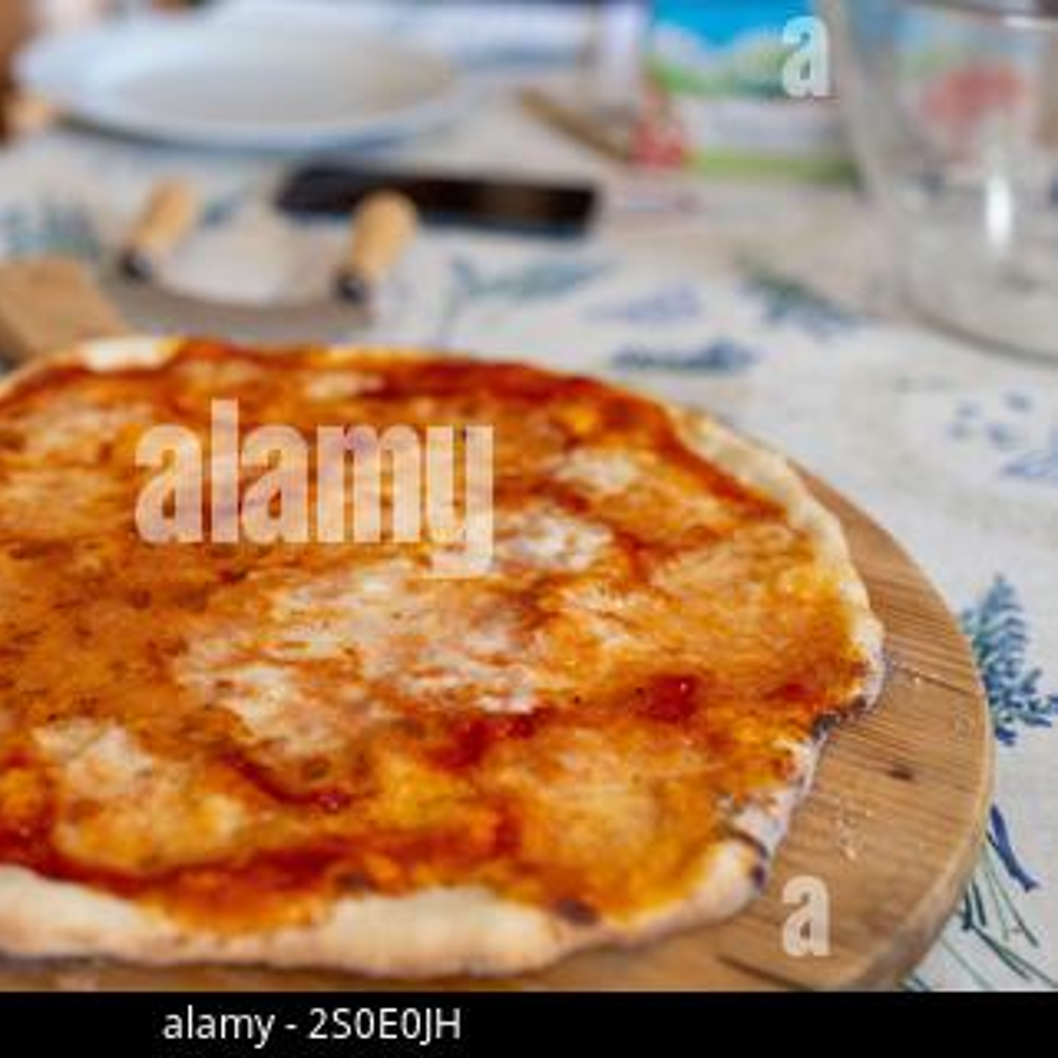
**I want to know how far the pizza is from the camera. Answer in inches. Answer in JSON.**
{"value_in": 30.0}

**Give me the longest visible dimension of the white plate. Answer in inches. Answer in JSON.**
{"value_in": 9.2}

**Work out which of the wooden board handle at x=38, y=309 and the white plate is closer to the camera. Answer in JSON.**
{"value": "wooden board handle"}

